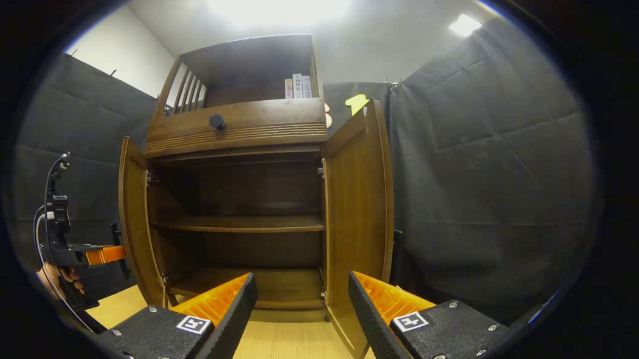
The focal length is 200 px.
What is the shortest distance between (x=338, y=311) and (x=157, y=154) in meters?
0.69

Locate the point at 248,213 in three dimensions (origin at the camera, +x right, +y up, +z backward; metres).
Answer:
(-0.308, -0.167, -0.796)

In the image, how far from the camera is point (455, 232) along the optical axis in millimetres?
642

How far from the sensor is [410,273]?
84.6 centimetres

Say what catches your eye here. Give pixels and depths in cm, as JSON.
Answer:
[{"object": "cabinet", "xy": [239, 126], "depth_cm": 46.6}, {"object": "books", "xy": [298, 85], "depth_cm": 75.3}]

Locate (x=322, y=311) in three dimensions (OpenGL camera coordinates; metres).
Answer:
(0.024, -0.532, -0.546)

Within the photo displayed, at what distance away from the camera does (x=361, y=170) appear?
0.914ft

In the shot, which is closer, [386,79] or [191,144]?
[191,144]

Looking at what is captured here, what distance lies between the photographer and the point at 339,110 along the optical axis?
128.9 centimetres

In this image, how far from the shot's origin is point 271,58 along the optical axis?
68.0 centimetres

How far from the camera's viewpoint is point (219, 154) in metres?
0.46

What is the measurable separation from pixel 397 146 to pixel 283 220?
2.970 feet

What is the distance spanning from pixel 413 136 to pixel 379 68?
85.9 cm

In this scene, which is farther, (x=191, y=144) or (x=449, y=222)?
(x=449, y=222)

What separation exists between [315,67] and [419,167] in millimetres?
732

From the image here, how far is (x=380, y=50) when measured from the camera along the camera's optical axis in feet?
4.46

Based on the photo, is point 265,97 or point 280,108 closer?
point 280,108

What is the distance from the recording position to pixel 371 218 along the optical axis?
0.24 metres
